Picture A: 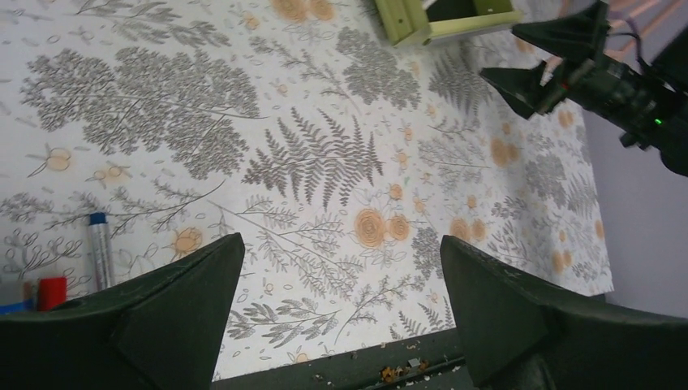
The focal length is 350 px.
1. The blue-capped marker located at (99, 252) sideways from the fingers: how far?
14.9 centimeters to the left
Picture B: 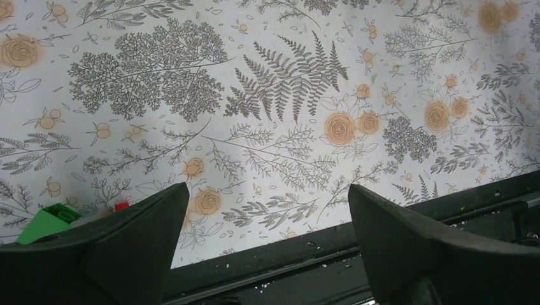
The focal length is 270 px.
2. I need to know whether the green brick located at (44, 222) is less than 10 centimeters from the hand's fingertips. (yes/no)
No
